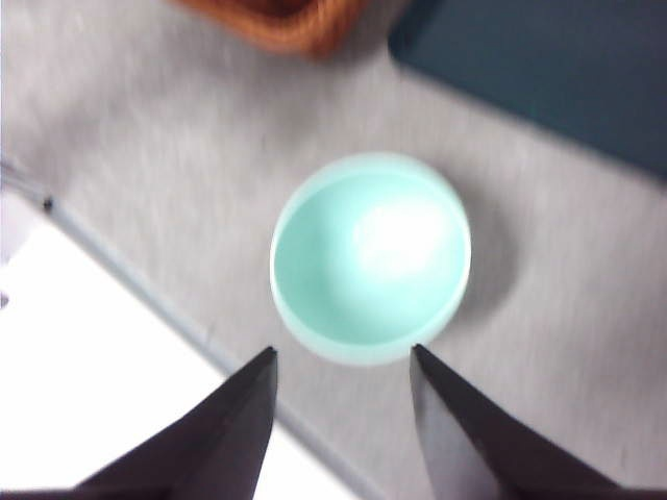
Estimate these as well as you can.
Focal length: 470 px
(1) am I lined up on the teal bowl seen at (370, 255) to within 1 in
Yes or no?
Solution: No
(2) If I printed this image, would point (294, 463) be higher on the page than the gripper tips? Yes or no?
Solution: No
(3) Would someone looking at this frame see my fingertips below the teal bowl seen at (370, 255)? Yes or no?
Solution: Yes
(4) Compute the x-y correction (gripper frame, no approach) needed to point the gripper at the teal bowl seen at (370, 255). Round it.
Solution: 1 in to the right, 2 in down
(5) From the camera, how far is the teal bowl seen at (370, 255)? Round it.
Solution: 13 in
